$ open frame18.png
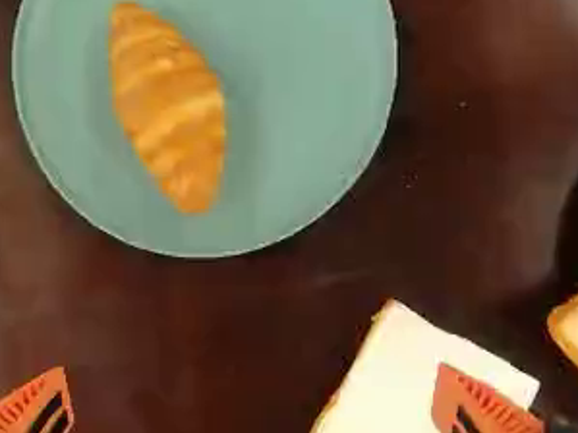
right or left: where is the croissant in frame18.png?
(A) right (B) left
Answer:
B
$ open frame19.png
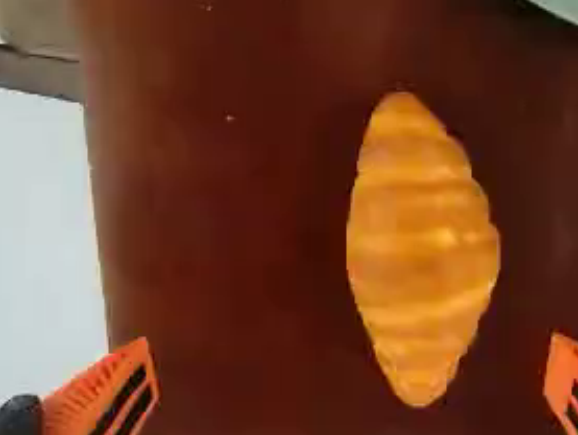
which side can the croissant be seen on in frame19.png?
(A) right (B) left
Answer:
A
